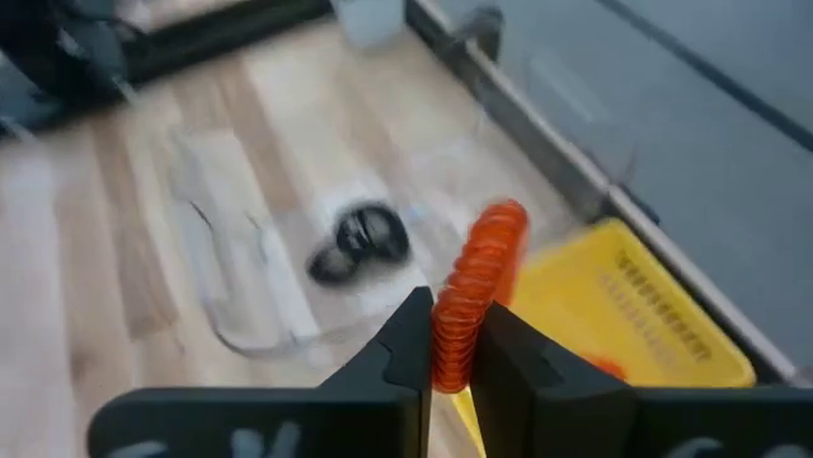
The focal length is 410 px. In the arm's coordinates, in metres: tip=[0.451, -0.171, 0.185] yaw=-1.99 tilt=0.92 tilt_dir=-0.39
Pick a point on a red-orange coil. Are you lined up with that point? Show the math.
Red-orange coil: pixel (454, 337)
Going straight down, the gripper lands at: (436, 412)
Offset right in the picture ≈ 0.000 m
Offset up in the picture ≈ -0.017 m (measured in the arm's xy plane; from this camera angle, the point appears above the landing spot)
Picture right, in the arm's axes = (cos(yaw), sin(yaw)) = (cos(-1.99), sin(-1.99)) = (-0.407, -0.913)
Picture up, in the arm's axes = (-sin(yaw), cos(yaw)) = (0.913, -0.407)
Move = offset right × picture right + offset up × picture up = 0.000 × (-0.407, -0.913) + (-0.017) × (0.913, -0.407) = (-0.016, 0.007) m
New position = tip + move = (0.451, -0.171) + (-0.016, 0.007) = (0.435, -0.164) m
Distance to move = √((-0.016)² + 0.007²) = 0.017 m
Lined up (within 0.02 m)? 0.017 < 0.02, so yes
